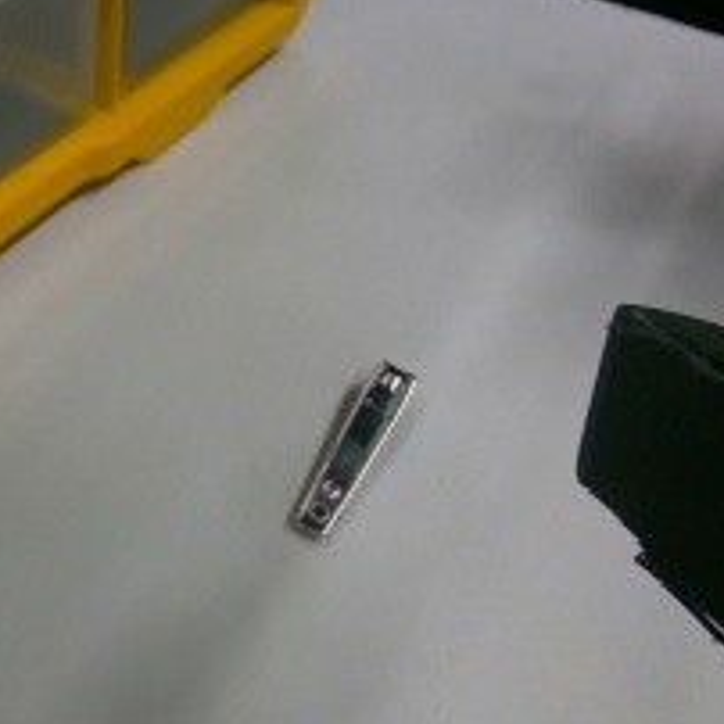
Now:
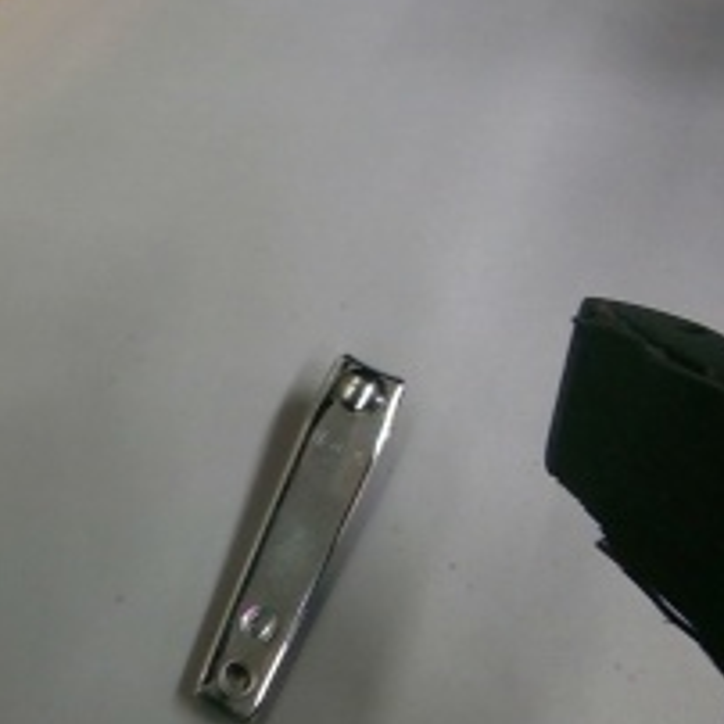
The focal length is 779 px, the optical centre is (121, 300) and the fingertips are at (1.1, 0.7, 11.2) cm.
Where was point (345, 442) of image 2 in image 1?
[383, 407]
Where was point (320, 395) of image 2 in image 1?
[369, 383]
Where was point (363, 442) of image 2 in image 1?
[393, 407]
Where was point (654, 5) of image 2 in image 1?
[613, 175]
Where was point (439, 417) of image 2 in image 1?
[441, 405]
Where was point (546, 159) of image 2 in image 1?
[527, 269]
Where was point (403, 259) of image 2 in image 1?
[424, 318]
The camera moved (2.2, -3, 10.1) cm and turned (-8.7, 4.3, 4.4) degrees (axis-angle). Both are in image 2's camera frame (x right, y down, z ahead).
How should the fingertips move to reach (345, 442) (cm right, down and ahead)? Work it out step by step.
In image 1: (383, 407)
Lens distortion: small
Corrected for the turn = (383, 407) rotated by (8.7, -4.3, -4.4) degrees = (320, 270)
Parallax in y = 270 − 442 = -172 px
Pixels from centre = 270 − 300 = -30 px
Depth = (focal length × move down − pixels from centre × move ahead) ÷ parallax = (779 × (-3) − (-30) × 10.1) ÷ (-172) = (-2337 − (-303)) ÷ (-172) = -2034 ÷ (-172) = 11.8 cm
Right of the camera = (x − centre x) × depth ÷ focal length = (345 − 121) × 11.8 ÷ 779 = 3.4 cm
Down from the camera = (y − centre y) × depth ÷ focal length = (442 − 300) × 11.8 ÷ 779 = 2.2 cm
Offset = (right, down, depth) − fingertips = (3.4, 2.2, 11.8) − (1.1, 0.7, 11.2) = (2.3, 1.5, 0.6) cm
If I closed now, would that point be between the fingertips? maybe
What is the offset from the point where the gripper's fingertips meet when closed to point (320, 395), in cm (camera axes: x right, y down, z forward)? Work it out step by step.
In image 1: (369, 383)
Lens distortion: small
Corrected for the turn = (369, 383) rotated by (8.7, -4.3, -4.4) degrees = (306, 247)
Parallax in y = 247 − 395 = -148 px
Pixels from centre = 247 − 300 = -53 px
Depth = (focal length × move down − pixels from centre × move ahead) ÷ parallax = (779 × (-3) − (-53) × 10.1) ÷ (-148) = (-2337 − (-535.3)) ÷ (-148) = -1801.7 ÷ (-148) = 12.2 cm
Right of the camera = (x − centre x) × depth ÷ focal length = (320 − 121) × 12.2 ÷ 779 = 3.1 cm
Down from the camera = (y − centre y) × depth ÷ focal length = (395 − 300) × 12.2 ÷ 779 = 1.5 cm
Offset = (right, down, depth) − fingertips = (3.1, 1.5, 12.2) − (1.1, 0.7, 11.2) = (2.0, 0.8, 1.0) cm
If I closed now, would that point be between the fingertips? maybe
